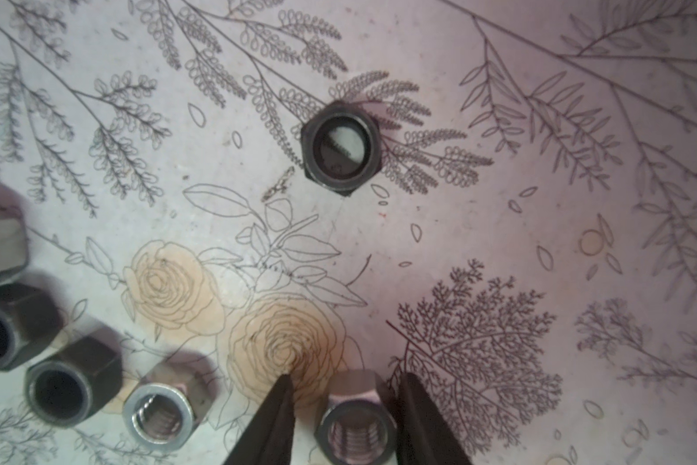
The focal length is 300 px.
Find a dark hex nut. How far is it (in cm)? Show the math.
Pixel: (73, 383)
Edges: (57, 352), (93, 413)
Apparent span = √((93 − 57)² + (413 − 352)²) = 71 px
True span ≈ 2.0 cm
Distance from the camera = focal length × true span ÷ apparent span = 300 × 2.0 ÷ 71 = 8.5 cm
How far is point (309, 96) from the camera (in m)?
0.086
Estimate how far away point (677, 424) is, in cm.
9.8
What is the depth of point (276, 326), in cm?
9.6
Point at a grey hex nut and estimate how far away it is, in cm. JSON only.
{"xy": [5, 324], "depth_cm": 8.5}
